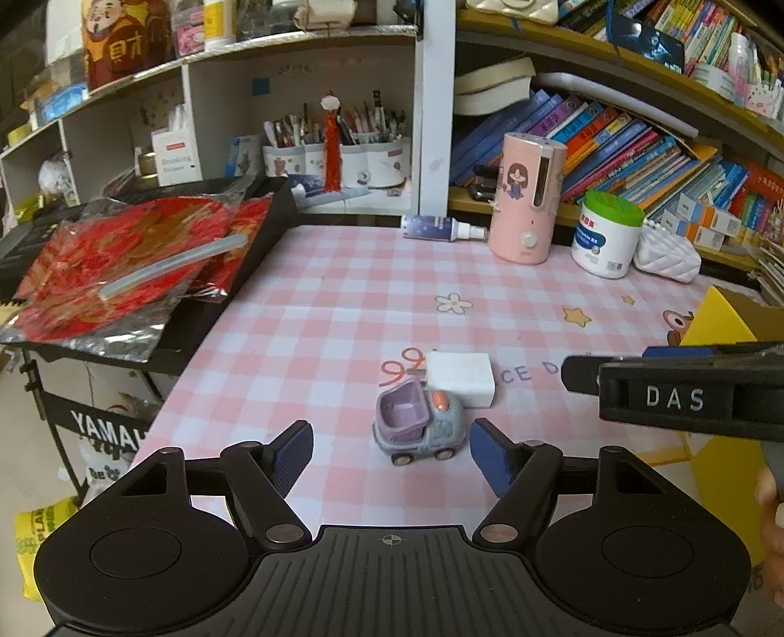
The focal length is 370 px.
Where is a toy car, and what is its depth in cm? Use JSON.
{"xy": [417, 423], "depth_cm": 21.9}
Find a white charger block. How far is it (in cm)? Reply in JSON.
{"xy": [464, 375], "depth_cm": 27.1}
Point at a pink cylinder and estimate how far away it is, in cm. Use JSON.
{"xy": [532, 164], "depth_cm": 37.1}
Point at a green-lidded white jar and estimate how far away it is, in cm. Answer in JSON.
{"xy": [611, 222], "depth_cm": 39.4}
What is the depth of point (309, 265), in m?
0.445
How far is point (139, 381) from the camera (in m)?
0.948
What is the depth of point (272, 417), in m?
0.269
